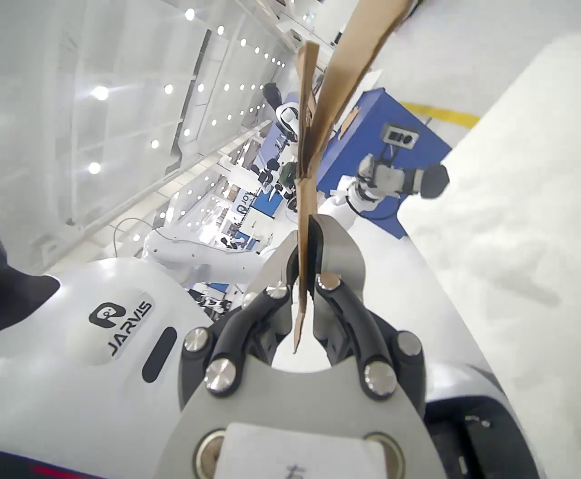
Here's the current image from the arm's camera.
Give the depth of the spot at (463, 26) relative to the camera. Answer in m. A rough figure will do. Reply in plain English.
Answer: Close to 2.3 metres.
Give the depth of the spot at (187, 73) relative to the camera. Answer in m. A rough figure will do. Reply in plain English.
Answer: Close to 4.2 metres.
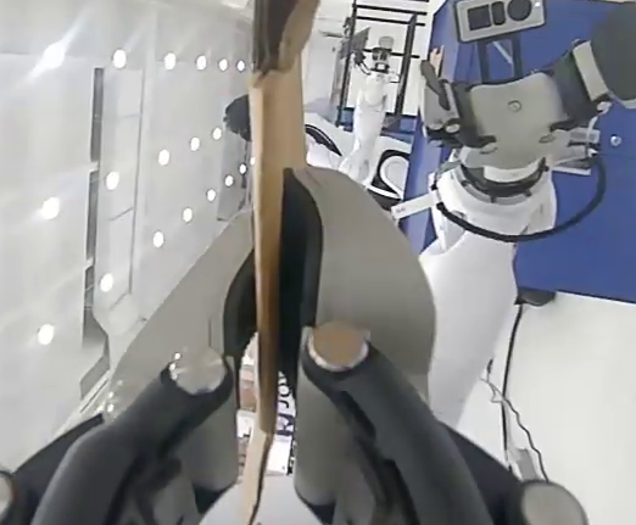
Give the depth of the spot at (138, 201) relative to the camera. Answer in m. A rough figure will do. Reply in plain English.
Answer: Close to 6.2 metres.
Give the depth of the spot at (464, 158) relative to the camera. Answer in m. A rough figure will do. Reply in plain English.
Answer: Close to 0.4 metres.
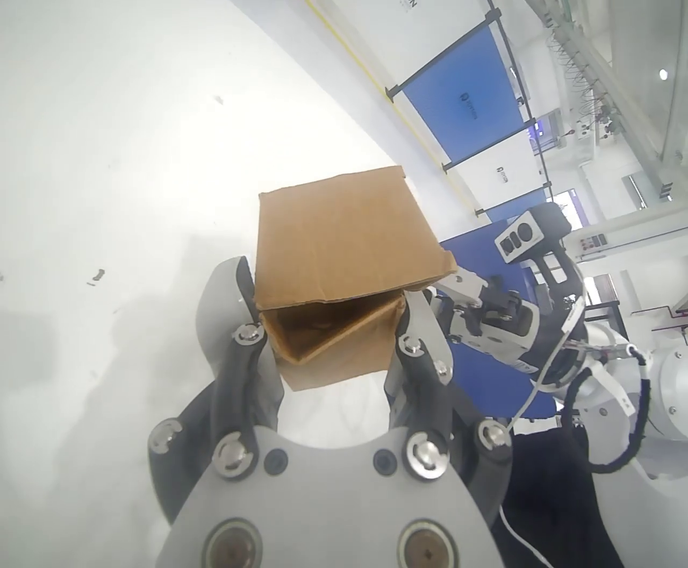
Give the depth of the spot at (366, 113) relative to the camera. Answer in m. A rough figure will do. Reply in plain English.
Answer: Close to 2.3 metres.
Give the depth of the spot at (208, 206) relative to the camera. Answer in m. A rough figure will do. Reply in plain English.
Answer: Close to 0.2 metres.
